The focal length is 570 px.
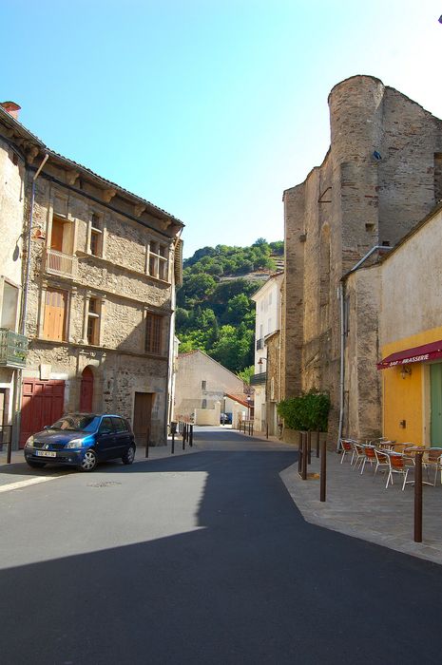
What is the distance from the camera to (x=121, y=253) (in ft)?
79.7

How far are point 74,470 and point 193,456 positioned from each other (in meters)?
6.70

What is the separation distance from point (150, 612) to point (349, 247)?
66.4 ft

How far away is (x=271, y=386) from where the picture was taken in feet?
128

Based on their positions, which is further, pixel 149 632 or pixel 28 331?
pixel 28 331

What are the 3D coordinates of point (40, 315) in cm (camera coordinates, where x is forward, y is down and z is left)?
(2019, -59, 635)

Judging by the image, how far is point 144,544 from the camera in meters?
6.27

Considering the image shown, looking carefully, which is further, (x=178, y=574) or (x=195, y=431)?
(x=195, y=431)

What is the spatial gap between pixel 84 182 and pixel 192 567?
1971 cm

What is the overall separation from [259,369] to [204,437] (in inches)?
693

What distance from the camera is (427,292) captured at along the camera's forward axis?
1473 centimetres

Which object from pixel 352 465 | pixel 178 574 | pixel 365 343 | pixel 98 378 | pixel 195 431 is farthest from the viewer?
pixel 195 431

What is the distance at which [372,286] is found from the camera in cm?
1953

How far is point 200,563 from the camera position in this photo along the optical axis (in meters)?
5.54

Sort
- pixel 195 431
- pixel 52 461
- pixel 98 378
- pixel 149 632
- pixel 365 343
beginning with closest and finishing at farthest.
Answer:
pixel 149 632 → pixel 52 461 → pixel 365 343 → pixel 98 378 → pixel 195 431

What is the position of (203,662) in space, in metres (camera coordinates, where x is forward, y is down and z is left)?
(3.38, 1.94, 0.10)

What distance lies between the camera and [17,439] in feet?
62.6

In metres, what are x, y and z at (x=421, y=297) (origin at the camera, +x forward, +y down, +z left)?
(15.13, -0.92, -5.29)

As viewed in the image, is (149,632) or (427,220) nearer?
(149,632)

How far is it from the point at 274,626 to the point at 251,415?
57006 mm

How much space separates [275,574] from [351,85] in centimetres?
2265

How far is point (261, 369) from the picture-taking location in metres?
50.4

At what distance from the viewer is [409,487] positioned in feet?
38.3
